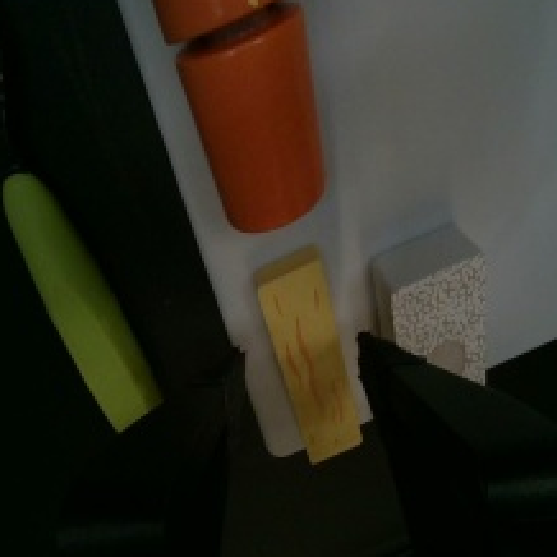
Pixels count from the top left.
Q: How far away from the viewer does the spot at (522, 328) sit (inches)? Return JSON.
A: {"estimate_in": 6.8}
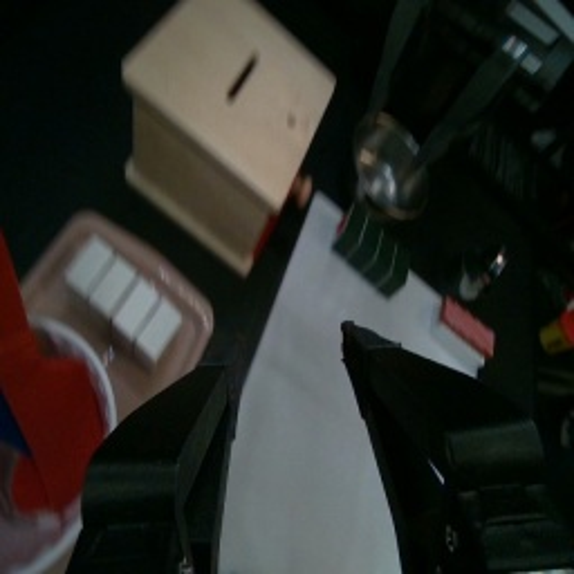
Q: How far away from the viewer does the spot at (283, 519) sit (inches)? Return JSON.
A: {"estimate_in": 12.1}
